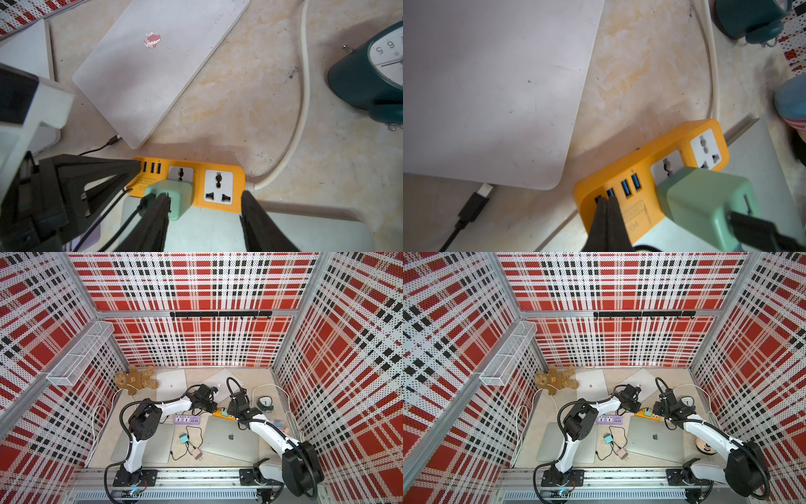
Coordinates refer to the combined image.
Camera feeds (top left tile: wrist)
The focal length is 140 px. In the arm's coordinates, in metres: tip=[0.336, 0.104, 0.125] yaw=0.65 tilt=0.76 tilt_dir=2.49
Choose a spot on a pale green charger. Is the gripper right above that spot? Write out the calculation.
Pale green charger: at (174, 189)
Where the gripper would land: (219, 187)
Gap right in the picture: about -0.039 m
Gap up in the picture: about 0.002 m
Picture right, in the arm's axes = (cos(yaw), sin(yaw)) = (cos(0.65), sin(0.65)) = (0.796, 0.605)
Picture up, in the arm's axes = (-sin(yaw), cos(yaw)) = (-0.605, 0.796)
Move = gap right * picture right + gap up * picture up = -0.039 * (0.796, 0.605) + 0.002 * (-0.605, 0.796) = (-0.032, -0.022) m
New position = tip + move = (0.336, 0.104) + (-0.032, -0.022) = (0.304, 0.082) m
Length of the move = sqrt((-0.032)^2 + (-0.022)^2) = 0.039 m
Lined up (within 0.02 m)? 0.039 >= 0.02, so no
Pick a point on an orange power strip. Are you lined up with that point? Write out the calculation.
Orange power strip: at (198, 174)
Where the gripper would land: (219, 187)
Gap right in the picture: about -0.026 m
Gap up in the picture: about 0.014 m
Picture right, in the arm's axes = (cos(yaw), sin(yaw)) = (cos(0.65), sin(0.65)) = (0.796, 0.605)
Picture up, in the arm's axes = (-sin(yaw), cos(yaw)) = (-0.605, 0.796)
Move = gap right * picture right + gap up * picture up = -0.026 * (0.796, 0.605) + 0.014 * (-0.605, 0.796) = (-0.029, -0.005) m
New position = tip + move = (0.336, 0.104) + (-0.029, -0.005) = (0.307, 0.099) m
Length of the move = sqrt((-0.029)^2 + (-0.005)^2) = 0.029 m
Lined up (within 0.02 m)? 0.029 >= 0.02, so no
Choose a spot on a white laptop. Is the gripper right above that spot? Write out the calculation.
White laptop: at (153, 76)
Where the gripper would land: (219, 187)
Gap right in the picture: about -0.112 m
Gap up in the picture: about 0.160 m
Picture right, in the arm's axes = (cos(yaw), sin(yaw)) = (cos(0.65), sin(0.65)) = (0.796, 0.605)
Picture up, in the arm's axes = (-sin(yaw), cos(yaw)) = (-0.605, 0.796)
Move = gap right * picture right + gap up * picture up = -0.112 * (0.796, 0.605) + 0.160 * (-0.605, 0.796) = (-0.186, 0.060) m
New position = tip + move = (0.336, 0.104) + (-0.186, 0.060) = (0.150, 0.164) m
Length of the move = sqrt((-0.186)^2 + 0.060^2) = 0.195 m
Lined up (within 0.02 m)? 0.195 >= 0.02, so no
